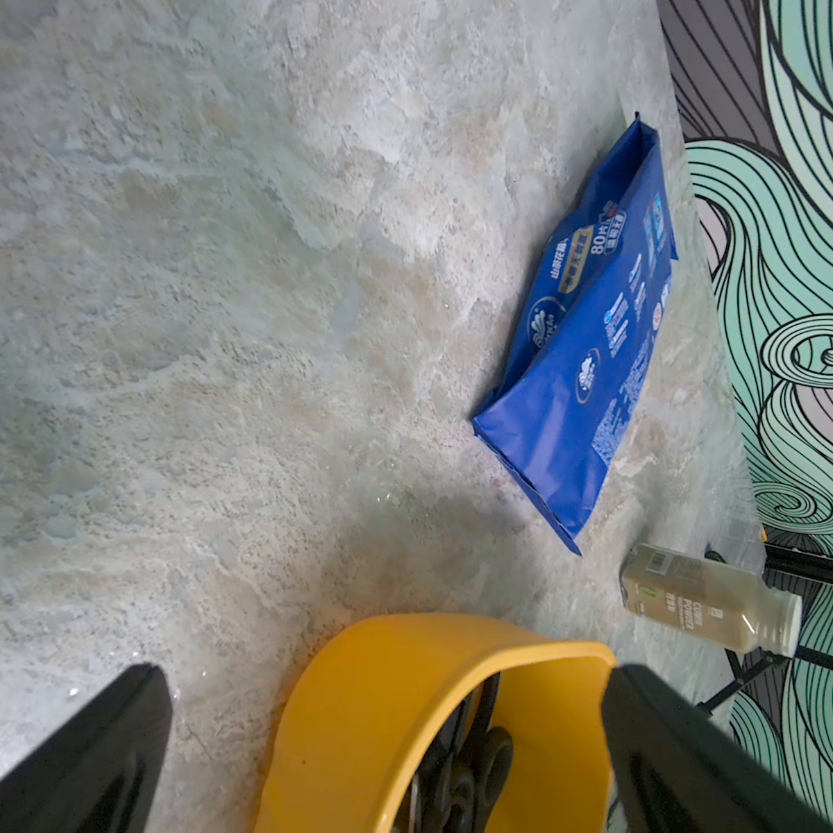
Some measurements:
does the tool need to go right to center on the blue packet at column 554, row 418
Yes.
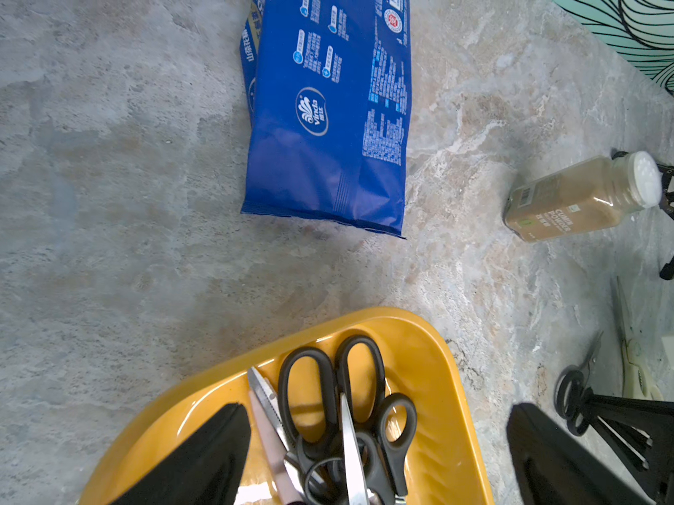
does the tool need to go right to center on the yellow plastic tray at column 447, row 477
Yes.
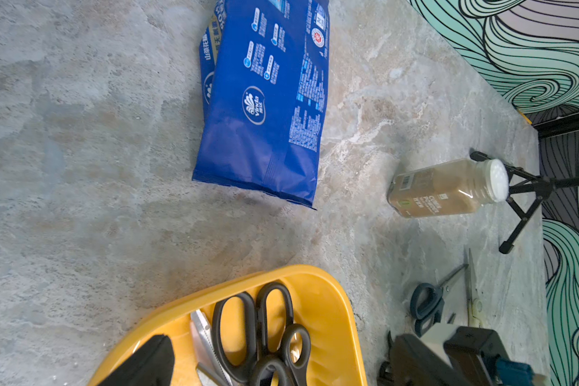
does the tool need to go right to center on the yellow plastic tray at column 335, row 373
Yes.
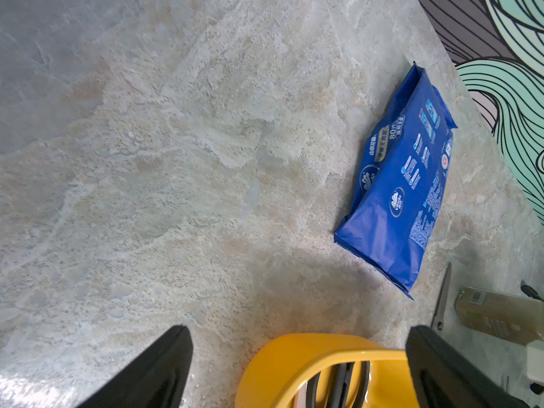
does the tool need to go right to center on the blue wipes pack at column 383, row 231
Yes.
